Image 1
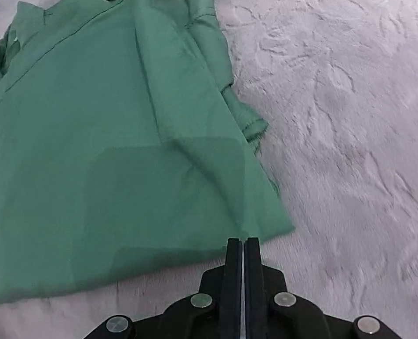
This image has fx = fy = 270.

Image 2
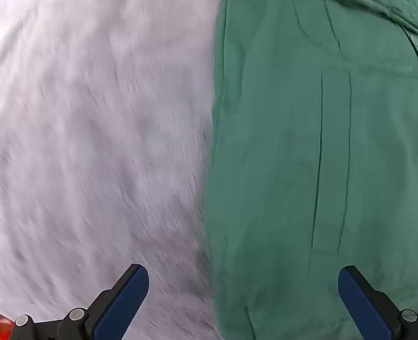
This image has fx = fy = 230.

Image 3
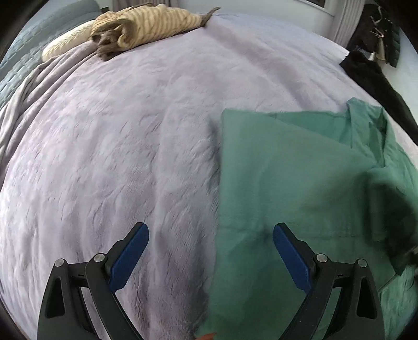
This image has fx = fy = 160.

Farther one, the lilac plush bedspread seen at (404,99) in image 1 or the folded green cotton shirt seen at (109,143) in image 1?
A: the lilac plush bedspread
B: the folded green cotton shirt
B
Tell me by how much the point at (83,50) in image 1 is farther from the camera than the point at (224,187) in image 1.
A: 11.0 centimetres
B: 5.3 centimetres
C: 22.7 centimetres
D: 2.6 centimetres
B
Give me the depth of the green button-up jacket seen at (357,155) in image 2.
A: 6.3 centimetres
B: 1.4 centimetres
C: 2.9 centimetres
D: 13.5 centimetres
D
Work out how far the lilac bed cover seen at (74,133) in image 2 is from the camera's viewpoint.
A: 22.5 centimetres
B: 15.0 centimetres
B
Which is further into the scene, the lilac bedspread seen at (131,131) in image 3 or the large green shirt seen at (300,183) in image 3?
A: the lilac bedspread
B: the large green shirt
A
